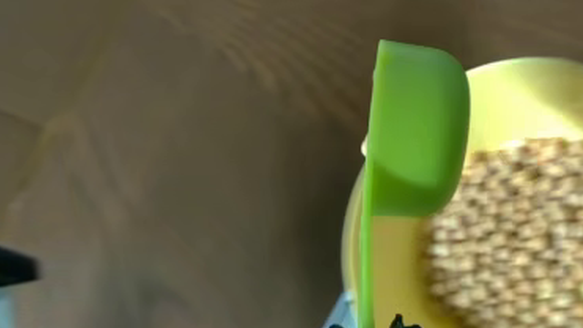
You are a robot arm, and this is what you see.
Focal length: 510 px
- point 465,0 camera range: 12.5 in
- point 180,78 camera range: 23.5 in
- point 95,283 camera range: 22.3 in
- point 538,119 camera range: 7.5 in
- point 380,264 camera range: 8.1 in
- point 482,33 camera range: 11.8 in
